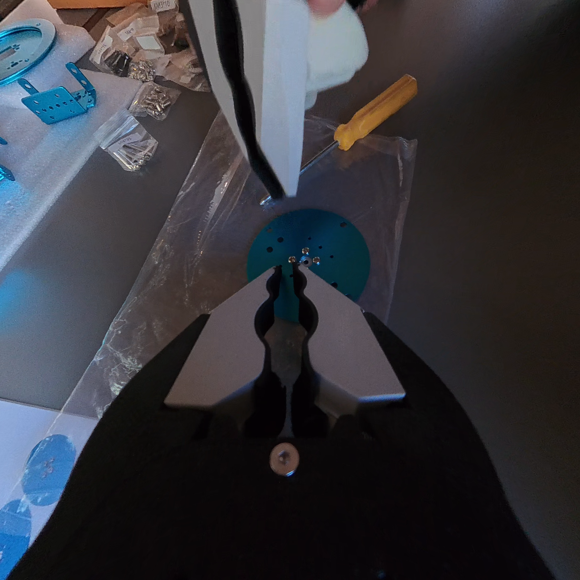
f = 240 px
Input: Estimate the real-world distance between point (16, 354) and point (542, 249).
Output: About 35.3 cm.
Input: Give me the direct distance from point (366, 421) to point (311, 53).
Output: Approximately 13.4 cm.
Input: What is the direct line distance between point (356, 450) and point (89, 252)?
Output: roughly 23.1 cm
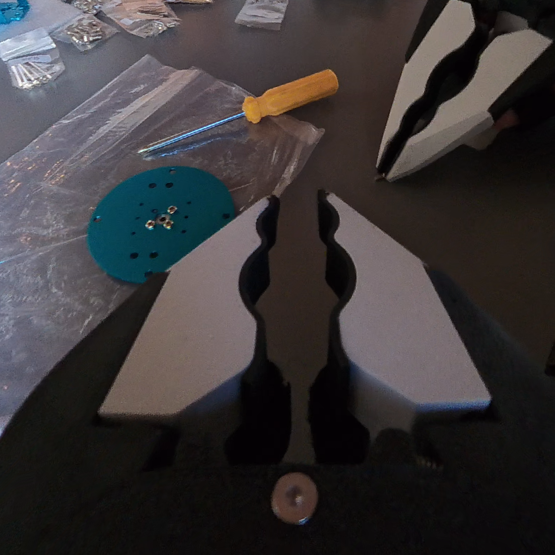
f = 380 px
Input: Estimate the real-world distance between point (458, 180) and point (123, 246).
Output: About 19.8 cm.
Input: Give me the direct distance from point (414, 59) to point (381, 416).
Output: Approximately 21.0 cm.
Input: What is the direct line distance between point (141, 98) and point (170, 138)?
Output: roughly 5.7 cm
